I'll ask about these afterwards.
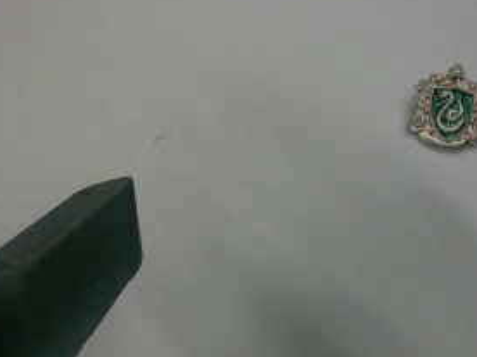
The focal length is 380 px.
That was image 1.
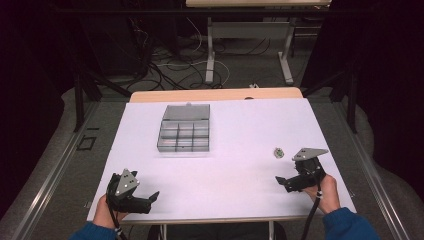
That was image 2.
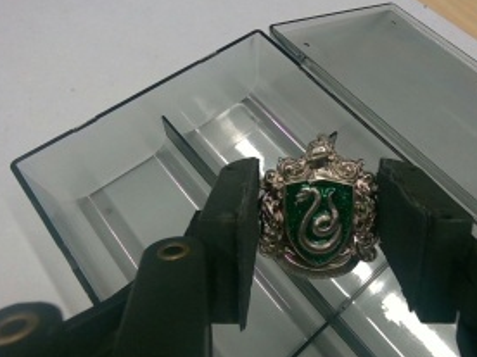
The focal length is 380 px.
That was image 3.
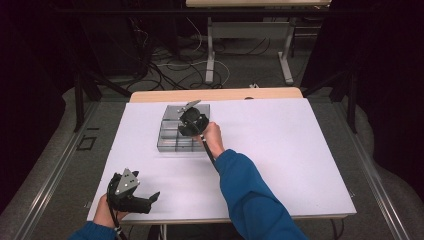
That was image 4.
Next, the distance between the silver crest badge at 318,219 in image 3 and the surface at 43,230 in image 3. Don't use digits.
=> one hundred fifty millimetres
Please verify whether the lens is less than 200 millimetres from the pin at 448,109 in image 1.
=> yes
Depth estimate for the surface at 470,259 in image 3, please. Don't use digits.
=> sixty-five millimetres
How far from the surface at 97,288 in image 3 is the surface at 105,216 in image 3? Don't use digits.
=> thirty-four millimetres
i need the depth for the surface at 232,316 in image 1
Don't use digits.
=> one hundred thirty-nine millimetres
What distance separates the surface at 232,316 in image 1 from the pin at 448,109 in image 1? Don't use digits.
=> one hundred twenty-five millimetres
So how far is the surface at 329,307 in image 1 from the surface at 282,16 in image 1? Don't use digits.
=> one hundred forty-eight millimetres
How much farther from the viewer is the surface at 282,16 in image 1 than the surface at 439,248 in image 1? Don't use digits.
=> fifty-five millimetres
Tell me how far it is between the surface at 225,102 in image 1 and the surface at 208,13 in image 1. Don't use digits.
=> fifty-nine millimetres
